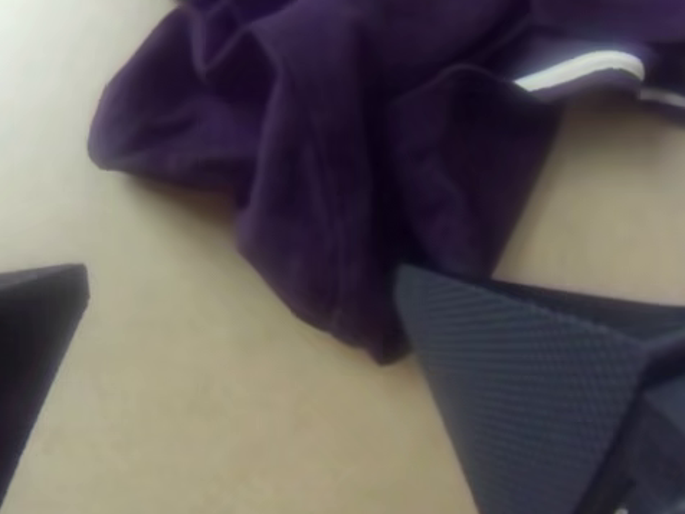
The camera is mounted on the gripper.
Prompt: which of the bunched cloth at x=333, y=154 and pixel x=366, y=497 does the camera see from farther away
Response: That's pixel x=366, y=497.

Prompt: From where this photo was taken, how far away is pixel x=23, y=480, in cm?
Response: 17.3 centimeters or so.

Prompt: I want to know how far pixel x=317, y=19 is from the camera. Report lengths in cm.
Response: Close to 15.0 centimeters.

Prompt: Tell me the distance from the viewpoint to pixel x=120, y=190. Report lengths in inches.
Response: It's about 7.4 inches away.

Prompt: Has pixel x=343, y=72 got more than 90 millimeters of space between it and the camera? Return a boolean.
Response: true

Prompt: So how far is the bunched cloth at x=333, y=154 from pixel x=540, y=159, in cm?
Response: roughly 10.5 centimeters

